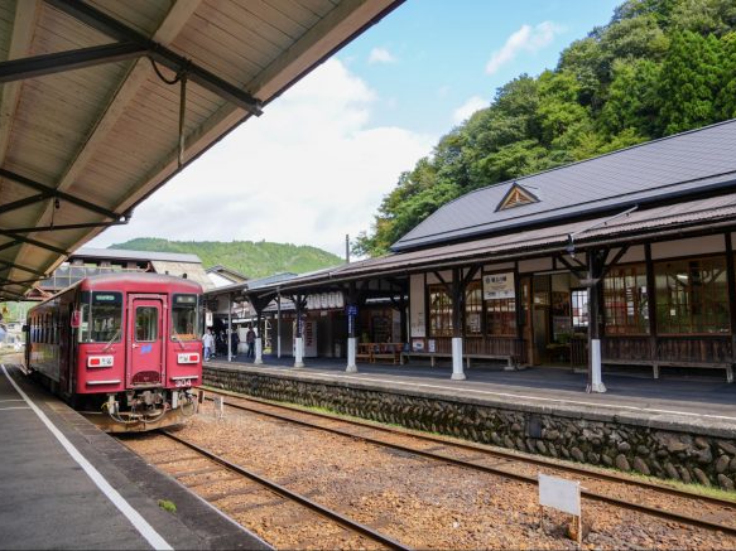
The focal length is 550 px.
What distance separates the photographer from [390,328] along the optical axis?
19905 millimetres

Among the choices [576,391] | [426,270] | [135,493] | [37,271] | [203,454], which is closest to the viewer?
[135,493]

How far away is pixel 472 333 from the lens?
15.1 metres

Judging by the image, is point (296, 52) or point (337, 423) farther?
point (337, 423)

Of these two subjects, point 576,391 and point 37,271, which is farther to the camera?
point 37,271

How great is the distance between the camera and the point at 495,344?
14394mm

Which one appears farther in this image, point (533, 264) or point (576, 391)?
point (533, 264)

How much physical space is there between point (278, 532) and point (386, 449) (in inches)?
141

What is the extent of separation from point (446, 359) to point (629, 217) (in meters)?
6.60

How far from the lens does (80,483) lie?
191 inches

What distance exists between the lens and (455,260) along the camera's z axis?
11.5 meters

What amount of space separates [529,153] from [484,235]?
16.8 meters

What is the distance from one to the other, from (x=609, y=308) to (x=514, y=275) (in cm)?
262

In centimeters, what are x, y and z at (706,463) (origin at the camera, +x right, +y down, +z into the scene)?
(389, 216, 630)

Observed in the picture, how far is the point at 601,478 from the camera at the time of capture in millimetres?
6672

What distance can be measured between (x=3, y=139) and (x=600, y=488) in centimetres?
804

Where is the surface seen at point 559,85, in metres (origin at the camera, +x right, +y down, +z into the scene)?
(12.96, -12.87, 37.05)

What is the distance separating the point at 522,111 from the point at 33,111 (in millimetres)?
33196

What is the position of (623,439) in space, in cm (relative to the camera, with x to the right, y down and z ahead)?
(330, 213, 711)

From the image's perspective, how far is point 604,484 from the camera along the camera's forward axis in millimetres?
6477

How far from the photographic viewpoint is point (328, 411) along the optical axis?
41.4 ft

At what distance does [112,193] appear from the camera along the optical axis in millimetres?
8583

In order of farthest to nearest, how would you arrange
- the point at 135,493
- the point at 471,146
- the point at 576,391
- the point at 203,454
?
the point at 471,146
the point at 576,391
the point at 203,454
the point at 135,493
